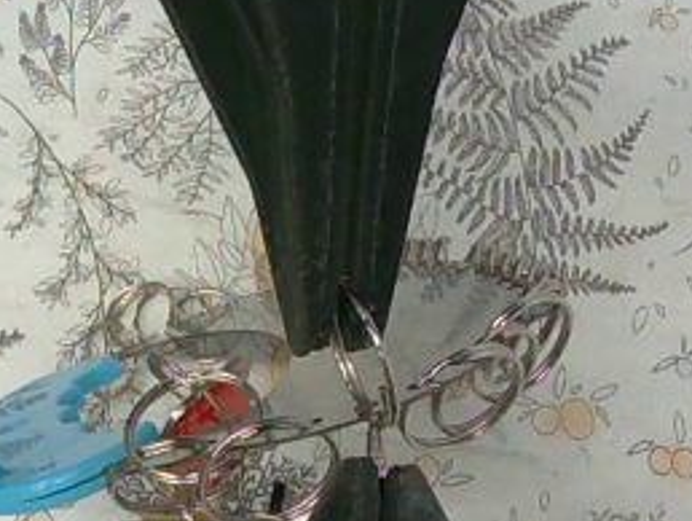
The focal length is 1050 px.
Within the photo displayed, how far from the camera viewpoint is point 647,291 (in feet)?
1.109

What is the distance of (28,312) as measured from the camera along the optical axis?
31.2 centimetres

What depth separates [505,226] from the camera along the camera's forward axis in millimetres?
341

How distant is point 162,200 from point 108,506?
0.096 m

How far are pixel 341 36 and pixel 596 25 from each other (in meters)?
0.268

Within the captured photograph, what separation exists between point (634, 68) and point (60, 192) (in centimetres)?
19.9

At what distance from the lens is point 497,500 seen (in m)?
0.305

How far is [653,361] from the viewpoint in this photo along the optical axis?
0.329 m

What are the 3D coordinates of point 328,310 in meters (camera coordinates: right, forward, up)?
(-0.002, 0.148, -0.007)

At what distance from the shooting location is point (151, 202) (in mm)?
331

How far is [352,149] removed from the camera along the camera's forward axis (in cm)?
13.8

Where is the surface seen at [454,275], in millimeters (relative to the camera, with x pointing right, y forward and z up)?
(34, 332, -5)

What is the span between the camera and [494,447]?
0.312 m

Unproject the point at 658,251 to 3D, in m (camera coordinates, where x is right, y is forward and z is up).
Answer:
(0.103, 0.344, 0.003)

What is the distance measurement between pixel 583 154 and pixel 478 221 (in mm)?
46

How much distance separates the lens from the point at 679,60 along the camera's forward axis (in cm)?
37.6

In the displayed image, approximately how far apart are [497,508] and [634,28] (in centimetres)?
18.2
